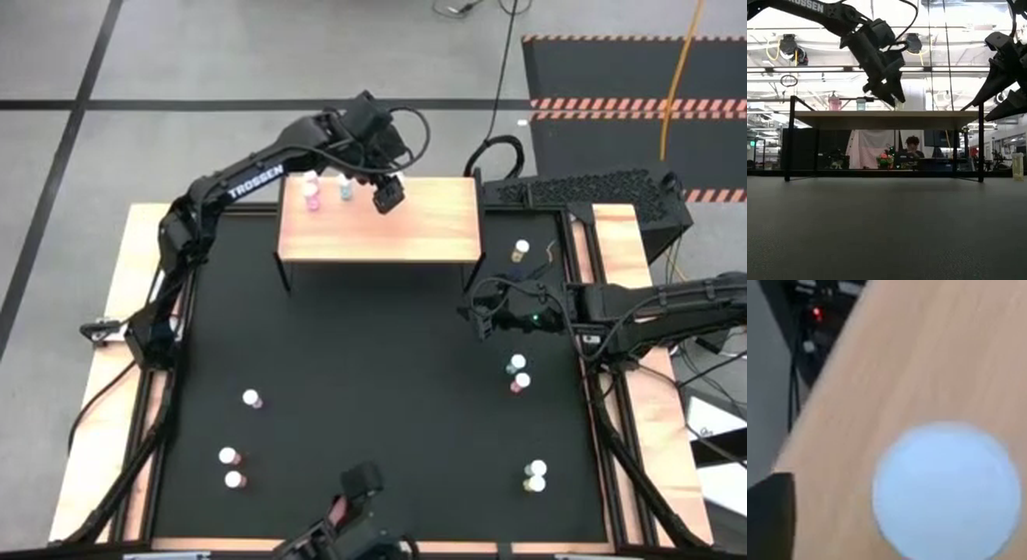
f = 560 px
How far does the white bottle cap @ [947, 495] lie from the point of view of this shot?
9.4 centimetres
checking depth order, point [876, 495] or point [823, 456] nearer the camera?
point [876, 495]
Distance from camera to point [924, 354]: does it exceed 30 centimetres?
no
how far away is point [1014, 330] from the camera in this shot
16.8 centimetres
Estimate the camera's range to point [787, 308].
82.2 centimetres
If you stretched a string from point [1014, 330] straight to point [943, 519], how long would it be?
9.1 centimetres
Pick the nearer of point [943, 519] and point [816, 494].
point [943, 519]
